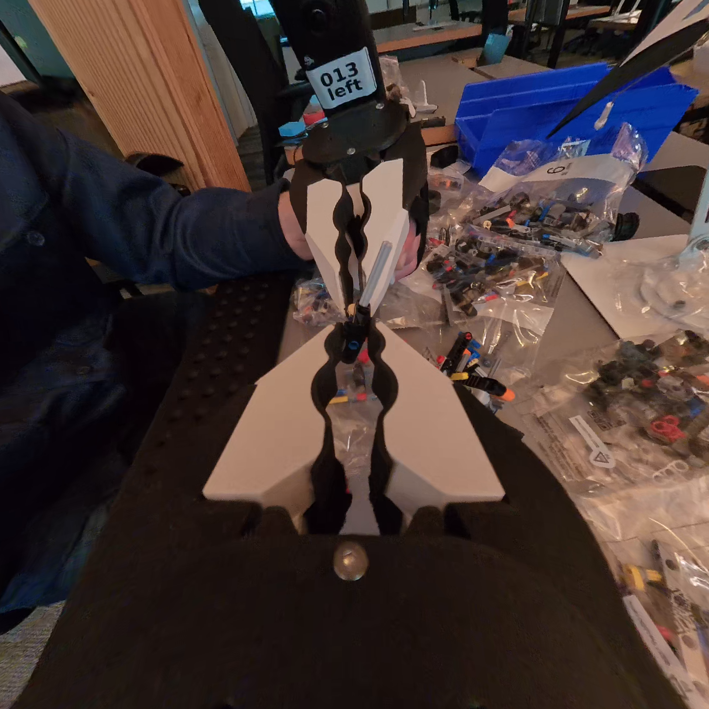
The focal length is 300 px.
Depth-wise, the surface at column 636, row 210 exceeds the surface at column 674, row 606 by 250 millimeters.
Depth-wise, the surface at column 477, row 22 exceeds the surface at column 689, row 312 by 3520 millimeters.
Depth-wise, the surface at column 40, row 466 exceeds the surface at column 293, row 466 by 218 millimeters.
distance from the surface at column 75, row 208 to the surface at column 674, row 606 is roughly 556 millimeters
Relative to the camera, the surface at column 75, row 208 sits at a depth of 310 millimeters.
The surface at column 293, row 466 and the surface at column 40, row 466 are 371 millimeters apart.
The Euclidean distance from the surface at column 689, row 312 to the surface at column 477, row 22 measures 5615 millimeters.
